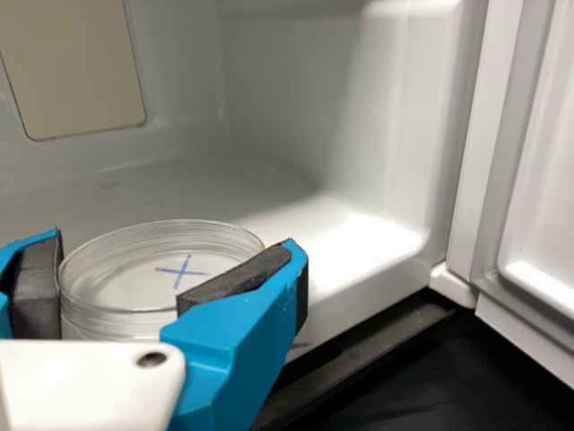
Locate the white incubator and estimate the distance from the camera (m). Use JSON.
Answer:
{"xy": [341, 225], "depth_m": 0.273}

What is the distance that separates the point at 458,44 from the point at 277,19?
14.6 cm

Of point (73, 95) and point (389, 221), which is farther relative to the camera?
point (73, 95)

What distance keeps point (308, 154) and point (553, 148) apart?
0.554 ft

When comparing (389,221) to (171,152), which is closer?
(389,221)

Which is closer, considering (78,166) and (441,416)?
(441,416)

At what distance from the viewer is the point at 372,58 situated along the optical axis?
0.749 ft

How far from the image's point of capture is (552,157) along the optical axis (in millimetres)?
172

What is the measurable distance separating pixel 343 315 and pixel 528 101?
134mm

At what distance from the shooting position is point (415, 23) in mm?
199

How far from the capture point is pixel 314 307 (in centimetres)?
20.2

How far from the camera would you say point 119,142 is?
14.75 inches

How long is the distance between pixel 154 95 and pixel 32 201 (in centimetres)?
13.7

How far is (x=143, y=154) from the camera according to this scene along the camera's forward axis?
0.389m

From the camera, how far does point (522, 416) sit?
0.707 ft

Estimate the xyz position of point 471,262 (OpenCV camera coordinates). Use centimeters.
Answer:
(10.5, 2.8, 22.7)

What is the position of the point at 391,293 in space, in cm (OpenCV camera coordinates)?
(6.3, 4.7, 23.7)

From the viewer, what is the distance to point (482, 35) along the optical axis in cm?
18.3

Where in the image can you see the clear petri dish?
[153, 270]
